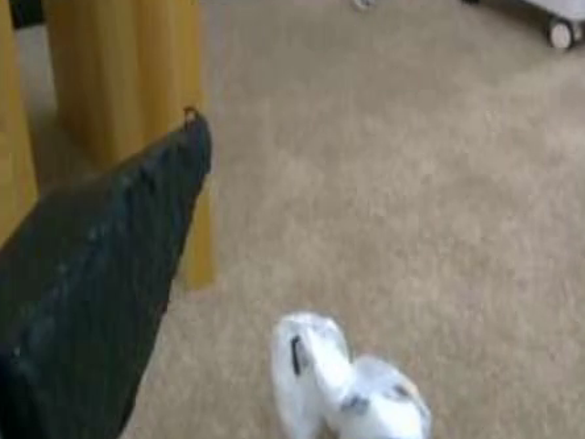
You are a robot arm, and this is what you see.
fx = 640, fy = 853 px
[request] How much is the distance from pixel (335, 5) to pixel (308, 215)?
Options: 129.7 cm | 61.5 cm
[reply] 61.5 cm
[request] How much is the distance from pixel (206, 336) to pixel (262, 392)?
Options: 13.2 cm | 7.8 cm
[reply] 7.8 cm
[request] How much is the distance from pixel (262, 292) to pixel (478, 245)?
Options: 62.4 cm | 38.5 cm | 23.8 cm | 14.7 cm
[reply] 23.8 cm
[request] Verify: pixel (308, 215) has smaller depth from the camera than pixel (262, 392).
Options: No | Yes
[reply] No
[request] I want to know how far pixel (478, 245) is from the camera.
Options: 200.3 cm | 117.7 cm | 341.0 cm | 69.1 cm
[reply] 69.1 cm
